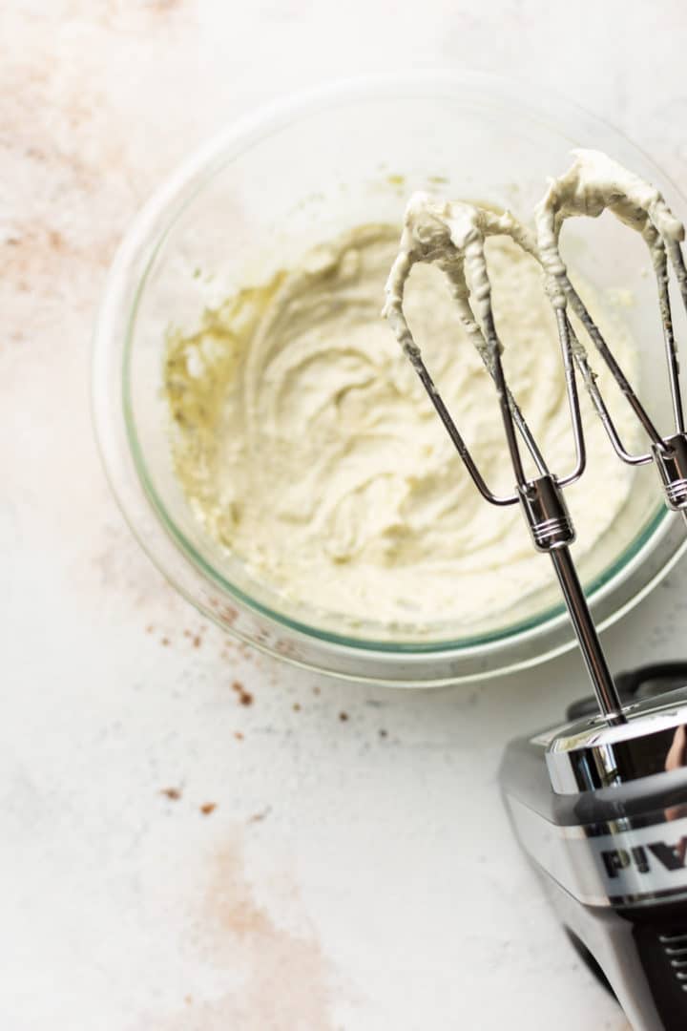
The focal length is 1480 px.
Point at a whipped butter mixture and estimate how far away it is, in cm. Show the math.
Position in the image: (376, 439)
Opposite edges: (166, 386), (623, 493)
Apparent size = sqrt((623 - 166)^2 + (493 - 386)^2) = 469 px
Actual size: about 18.4 cm
Distance = focal length * actual size / apparent size = 1480 * 18.4 / 469 = 58.1 cm
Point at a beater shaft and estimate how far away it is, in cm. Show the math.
Position in the image: (541, 492)
Opposite edges: (422, 195), (619, 719)
Apparent size = sqrt((619 - 422)^2 + (719 - 195)^2) = 560 px
Actual size: about 15.2 cm
Distance = focal length * actual size / apparent size = 1480 * 15.2 / 560 = 40.2 cm
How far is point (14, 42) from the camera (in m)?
0.58
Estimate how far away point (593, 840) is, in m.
0.41
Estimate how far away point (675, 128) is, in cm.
57.7
